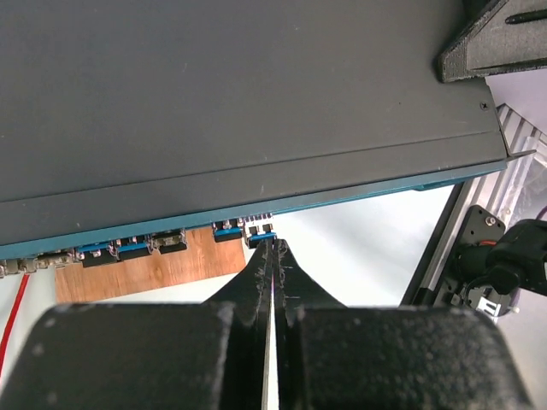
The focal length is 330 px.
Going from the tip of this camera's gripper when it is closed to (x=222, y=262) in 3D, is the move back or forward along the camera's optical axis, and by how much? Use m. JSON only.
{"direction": "forward", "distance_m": 0.276}

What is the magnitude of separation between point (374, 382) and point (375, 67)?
16.1 centimetres

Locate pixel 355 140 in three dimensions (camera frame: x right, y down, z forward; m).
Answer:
(0.037, -0.031, 0.153)

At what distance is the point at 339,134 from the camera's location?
0.152 m

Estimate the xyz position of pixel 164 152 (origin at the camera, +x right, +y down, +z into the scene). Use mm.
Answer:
(-46, -22, 135)

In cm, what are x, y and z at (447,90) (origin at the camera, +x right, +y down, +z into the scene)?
(8.7, -5.9, 16.8)

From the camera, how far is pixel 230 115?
143mm

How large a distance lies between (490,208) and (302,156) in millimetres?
528

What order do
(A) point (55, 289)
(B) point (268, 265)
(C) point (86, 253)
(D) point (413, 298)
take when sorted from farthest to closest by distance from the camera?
(D) point (413, 298), (A) point (55, 289), (C) point (86, 253), (B) point (268, 265)

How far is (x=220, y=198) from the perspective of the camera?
13.7 centimetres

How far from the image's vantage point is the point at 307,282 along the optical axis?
95 mm

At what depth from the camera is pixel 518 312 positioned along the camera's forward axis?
0.532m

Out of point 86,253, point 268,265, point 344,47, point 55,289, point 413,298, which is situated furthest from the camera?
point 413,298

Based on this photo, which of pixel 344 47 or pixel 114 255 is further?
pixel 344 47

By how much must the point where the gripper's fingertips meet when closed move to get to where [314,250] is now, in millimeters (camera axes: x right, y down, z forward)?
(56, 42, 317)

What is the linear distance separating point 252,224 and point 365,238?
0.374 m

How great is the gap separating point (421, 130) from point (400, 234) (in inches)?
14.60

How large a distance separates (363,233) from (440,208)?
0.475 ft

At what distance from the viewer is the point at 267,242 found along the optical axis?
0.140 metres

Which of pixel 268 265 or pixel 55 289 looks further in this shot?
pixel 55 289

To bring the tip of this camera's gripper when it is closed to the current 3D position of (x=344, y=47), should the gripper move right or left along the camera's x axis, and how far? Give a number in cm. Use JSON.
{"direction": "right", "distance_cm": 3.4}

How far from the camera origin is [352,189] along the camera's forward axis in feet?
0.492

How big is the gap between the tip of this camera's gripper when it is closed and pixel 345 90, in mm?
81

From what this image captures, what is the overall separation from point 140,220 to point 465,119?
162 millimetres

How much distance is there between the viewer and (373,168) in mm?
153

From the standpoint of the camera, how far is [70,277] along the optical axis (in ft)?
1.255

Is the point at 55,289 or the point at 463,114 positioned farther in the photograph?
the point at 55,289
